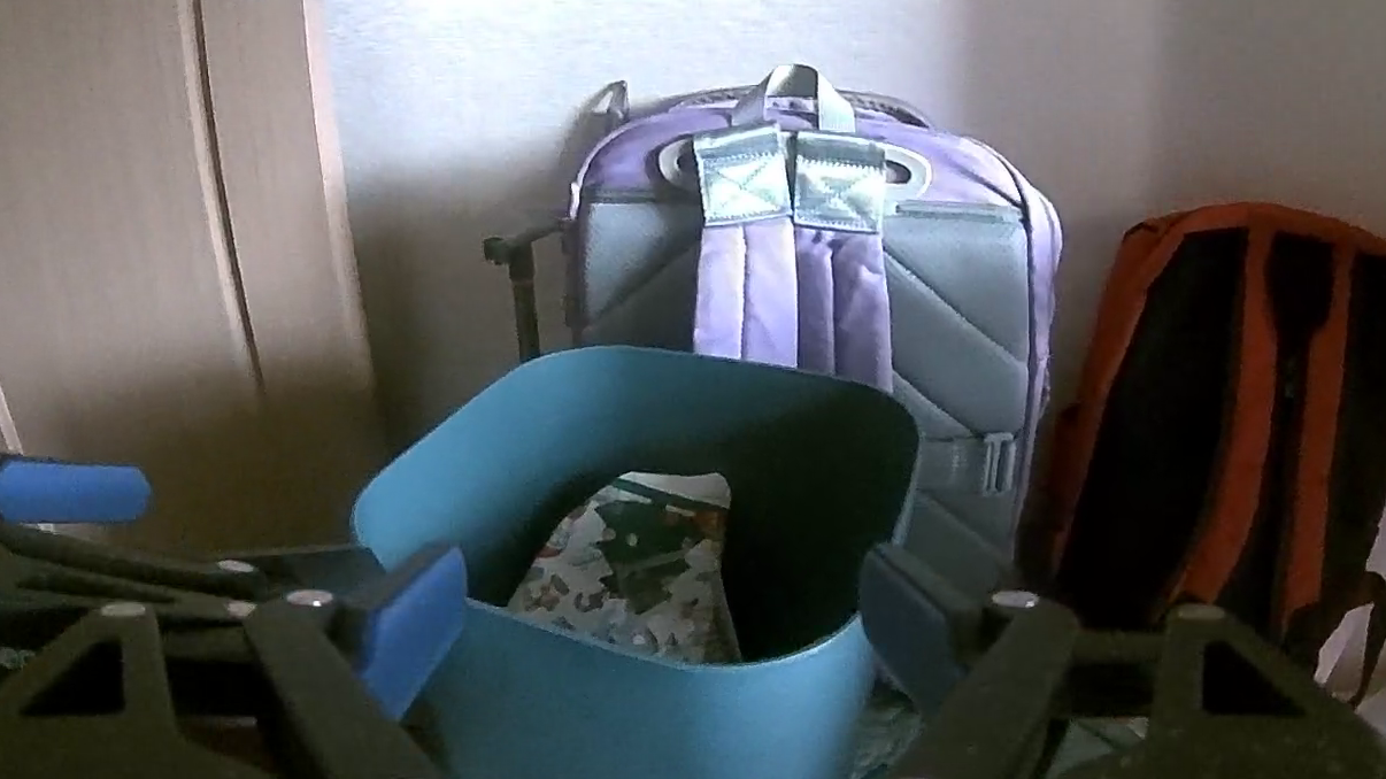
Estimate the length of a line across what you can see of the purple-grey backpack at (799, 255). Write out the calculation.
Actual span: about 31.5 cm
Opposite edges: (607, 132), (1041, 410)
Span in the image = sqrt((1041 - 607)^2 + (410 - 132)^2) = 515 px
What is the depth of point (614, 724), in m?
0.289
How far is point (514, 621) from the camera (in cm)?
28.2
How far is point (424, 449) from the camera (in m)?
0.395
